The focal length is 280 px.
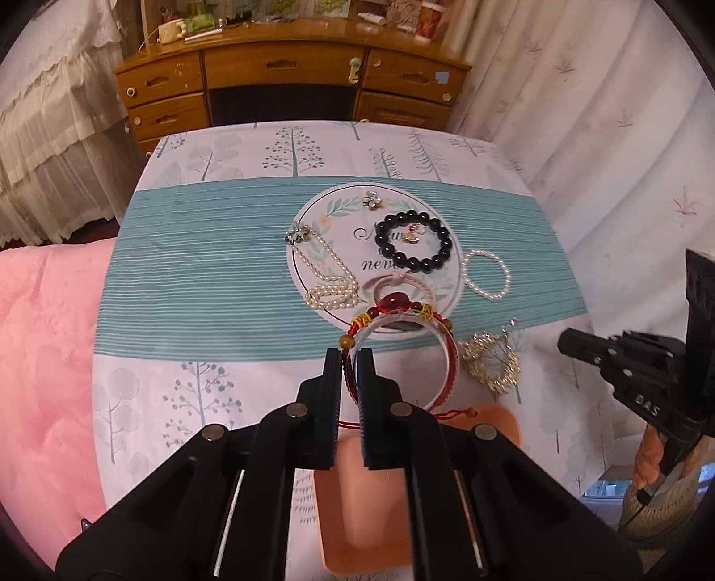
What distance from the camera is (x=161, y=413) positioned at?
18.9 cm

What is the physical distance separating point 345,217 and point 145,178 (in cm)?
31.2

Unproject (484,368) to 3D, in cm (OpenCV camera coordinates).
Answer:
(14.2, 9.3, 25.9)

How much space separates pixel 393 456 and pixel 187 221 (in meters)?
0.327

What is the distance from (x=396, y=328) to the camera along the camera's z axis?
264 millimetres

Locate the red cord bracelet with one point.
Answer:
(402,321)

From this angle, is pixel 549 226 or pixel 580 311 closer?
pixel 580 311

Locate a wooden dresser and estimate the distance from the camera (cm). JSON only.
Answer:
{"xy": [287, 80], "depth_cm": 67.6}

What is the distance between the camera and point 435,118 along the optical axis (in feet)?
2.766

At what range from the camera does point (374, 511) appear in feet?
0.585

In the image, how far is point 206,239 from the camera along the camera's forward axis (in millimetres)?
279

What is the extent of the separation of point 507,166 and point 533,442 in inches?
19.26

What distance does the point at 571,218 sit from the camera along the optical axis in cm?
46.6

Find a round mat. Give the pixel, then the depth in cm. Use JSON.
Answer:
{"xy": [340, 211], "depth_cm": 32.3}

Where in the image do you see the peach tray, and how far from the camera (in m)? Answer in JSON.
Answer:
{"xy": [371, 514], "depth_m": 0.177}

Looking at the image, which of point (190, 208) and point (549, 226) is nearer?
point (190, 208)

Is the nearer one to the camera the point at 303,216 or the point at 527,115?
the point at 303,216

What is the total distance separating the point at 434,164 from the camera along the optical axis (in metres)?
0.401

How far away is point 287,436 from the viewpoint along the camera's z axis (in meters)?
0.067

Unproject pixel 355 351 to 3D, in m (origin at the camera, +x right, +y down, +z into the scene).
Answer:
(0.002, 0.036, 0.135)

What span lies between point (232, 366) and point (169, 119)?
0.960m
